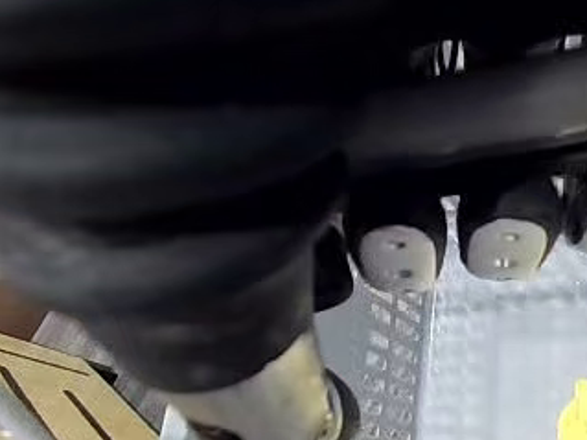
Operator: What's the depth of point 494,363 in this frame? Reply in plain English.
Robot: Depth: 32.2 cm.
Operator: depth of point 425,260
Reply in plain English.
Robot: Roughly 9.1 cm from the viewpoint.
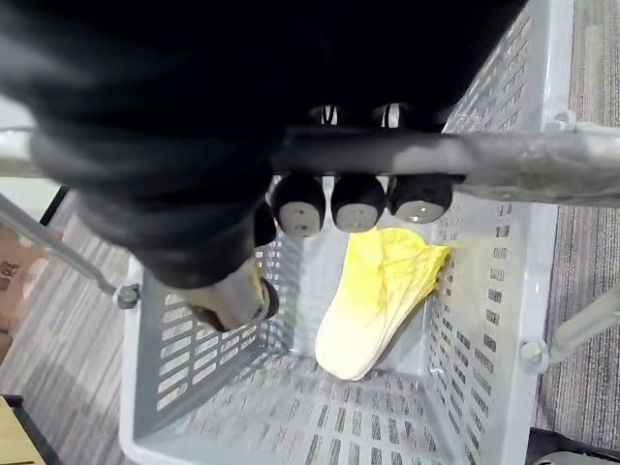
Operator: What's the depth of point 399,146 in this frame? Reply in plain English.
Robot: Depth: 7.3 cm.
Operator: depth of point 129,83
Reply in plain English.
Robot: Roughly 4.1 cm from the viewpoint.
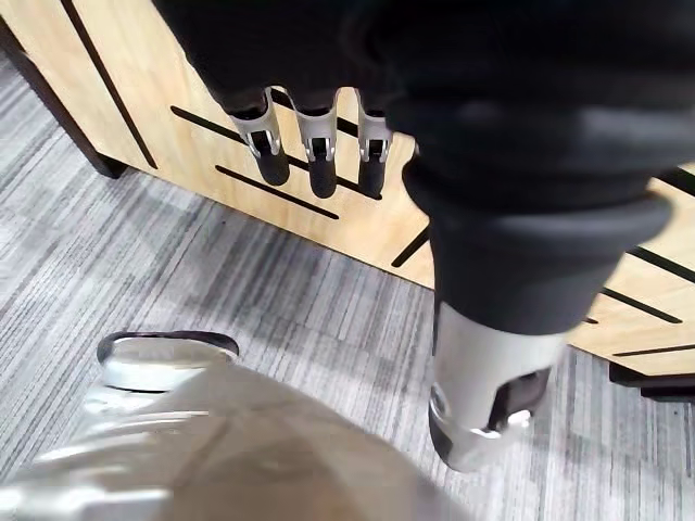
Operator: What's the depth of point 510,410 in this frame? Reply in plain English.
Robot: Depth: 8.6 cm.
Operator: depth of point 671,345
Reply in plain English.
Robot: Roughly 57.0 cm from the viewpoint.
